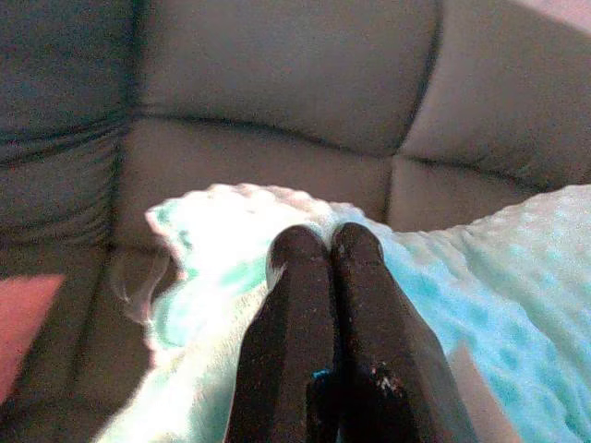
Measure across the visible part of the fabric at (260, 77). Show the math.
Real size ≈ 53.1 cm
Edge pixels: (138, 77), (426, 77)
Size in the image = 426 − 138 = 288 px
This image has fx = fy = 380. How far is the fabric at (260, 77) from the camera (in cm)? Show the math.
Distance = focal length × real size / size in the image = 380 × 53.1 / 288 = 70.1 cm
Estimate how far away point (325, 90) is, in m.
0.669
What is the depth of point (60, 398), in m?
0.437
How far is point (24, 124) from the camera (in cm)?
54.3
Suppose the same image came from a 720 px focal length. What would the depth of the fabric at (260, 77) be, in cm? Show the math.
Distance = focal length × real size / size in the image = 720 × 53.1 / 288 = 132.8 cm
